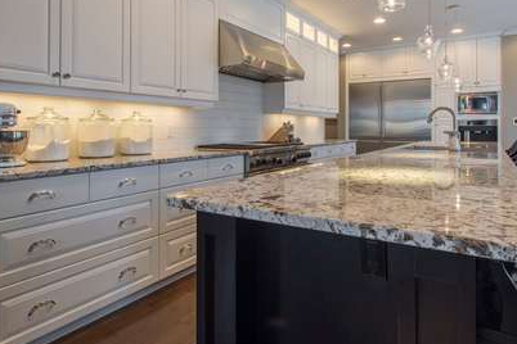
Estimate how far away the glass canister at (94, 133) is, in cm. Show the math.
Endpoints: (97, 108), (97, 158)
Real span ≈ 32.3 cm
Apparent span = 158 - 108 = 50 px
Focal length ≈ 350 px
Depth = focal length × real span / apparent span = 350 × 32.3 / 50 = 226.1 cm
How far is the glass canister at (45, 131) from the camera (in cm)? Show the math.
Endpoints: (48, 107), (48, 162)
Real span ≈ 31.6 cm
Apparent span = 162 - 107 = 55 px
Depth = focal length × real span / apparent span = 350 × 31.6 / 55 = 201.1 cm
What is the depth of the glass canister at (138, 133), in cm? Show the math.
Endpoints: (135, 111), (135, 155)
Real span ≈ 32.3 cm
Apparent span = 155 - 111 = 44 px
Depth = focal length × real span / apparent span = 350 × 32.3 / 44 = 256.9 cm
